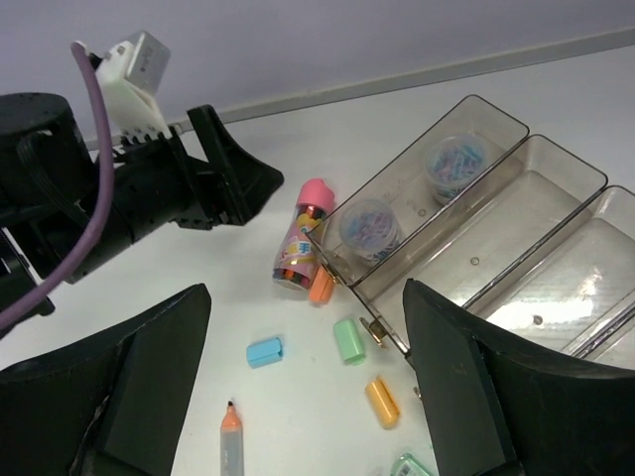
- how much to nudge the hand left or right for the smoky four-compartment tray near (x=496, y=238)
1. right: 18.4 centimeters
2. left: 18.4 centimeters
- 1
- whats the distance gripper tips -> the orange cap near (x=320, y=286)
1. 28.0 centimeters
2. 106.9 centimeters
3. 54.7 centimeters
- 1
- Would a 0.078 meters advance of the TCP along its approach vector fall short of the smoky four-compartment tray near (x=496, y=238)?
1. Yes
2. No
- 1
